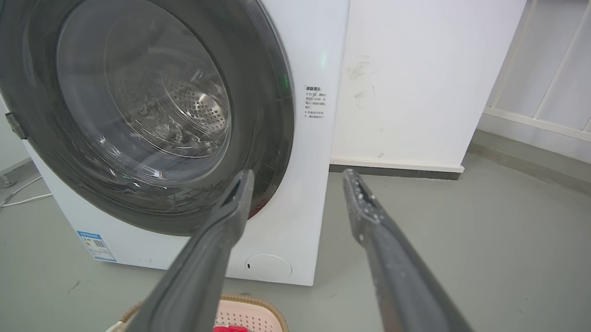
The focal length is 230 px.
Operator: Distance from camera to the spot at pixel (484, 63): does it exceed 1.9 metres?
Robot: no
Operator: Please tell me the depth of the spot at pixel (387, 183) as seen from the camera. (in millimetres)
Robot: around 1021 millimetres
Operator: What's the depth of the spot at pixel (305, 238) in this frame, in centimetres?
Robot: around 48.7 centimetres
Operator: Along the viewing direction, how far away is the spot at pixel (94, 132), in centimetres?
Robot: around 40.8 centimetres
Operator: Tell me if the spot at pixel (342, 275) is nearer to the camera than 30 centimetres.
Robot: no
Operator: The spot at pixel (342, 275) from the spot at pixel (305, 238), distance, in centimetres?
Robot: around 25.3 centimetres
